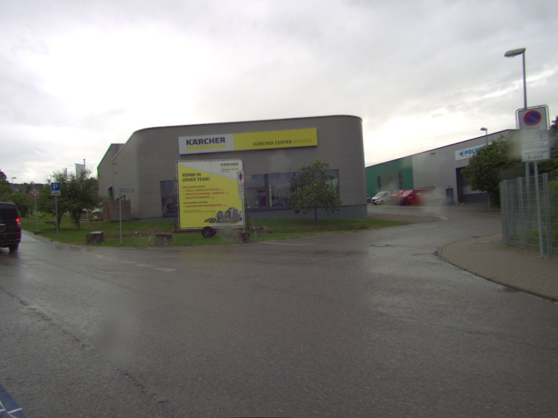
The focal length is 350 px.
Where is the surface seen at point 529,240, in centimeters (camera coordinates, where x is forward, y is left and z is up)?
(1222, -848, -103)

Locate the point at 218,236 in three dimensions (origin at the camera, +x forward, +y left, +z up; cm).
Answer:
(2004, 354, -153)

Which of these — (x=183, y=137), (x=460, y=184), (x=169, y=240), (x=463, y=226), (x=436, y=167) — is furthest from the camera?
(x=436, y=167)

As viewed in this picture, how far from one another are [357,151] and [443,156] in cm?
2510

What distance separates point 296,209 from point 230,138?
9.29 m

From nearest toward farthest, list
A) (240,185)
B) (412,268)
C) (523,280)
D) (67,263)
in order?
(523,280), (412,268), (67,263), (240,185)

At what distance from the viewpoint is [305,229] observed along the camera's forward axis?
25.1 m

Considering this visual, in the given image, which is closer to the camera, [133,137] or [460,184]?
[133,137]

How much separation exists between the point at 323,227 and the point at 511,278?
60.8ft

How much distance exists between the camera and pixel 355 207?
1205 inches

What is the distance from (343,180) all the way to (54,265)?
2442cm

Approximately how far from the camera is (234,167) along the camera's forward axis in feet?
62.2

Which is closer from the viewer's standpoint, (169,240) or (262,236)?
(169,240)

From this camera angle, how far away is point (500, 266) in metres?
8.27

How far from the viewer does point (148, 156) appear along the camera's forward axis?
3003 cm

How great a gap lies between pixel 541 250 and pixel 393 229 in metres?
12.1

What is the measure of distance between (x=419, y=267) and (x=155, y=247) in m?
10.6

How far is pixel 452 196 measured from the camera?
161ft

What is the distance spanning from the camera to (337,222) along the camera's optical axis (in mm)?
27328

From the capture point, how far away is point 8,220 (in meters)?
11.5

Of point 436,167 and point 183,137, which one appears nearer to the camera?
point 183,137

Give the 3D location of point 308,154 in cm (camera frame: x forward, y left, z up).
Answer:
(3031, -252, 461)

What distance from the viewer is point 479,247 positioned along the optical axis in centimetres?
1168
